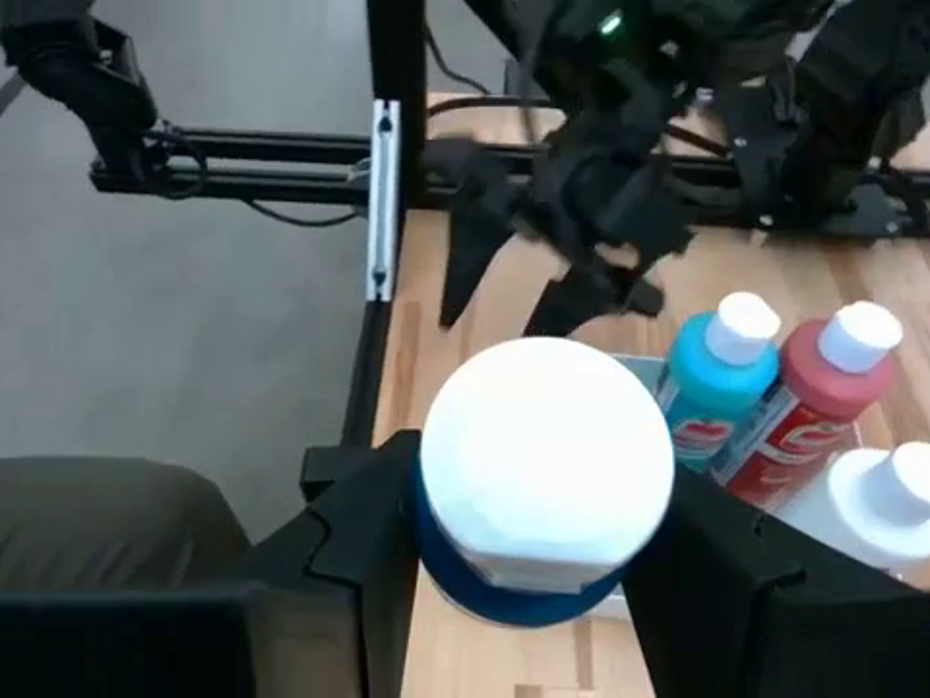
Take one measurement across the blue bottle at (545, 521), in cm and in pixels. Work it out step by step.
Actual size ≈ 3.9 cm
Endpoints: (545, 338), (545, 625)
Size in the image = 625 − 338 = 287 px
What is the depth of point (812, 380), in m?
0.305
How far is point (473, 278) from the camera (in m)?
0.371
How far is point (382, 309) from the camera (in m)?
0.498
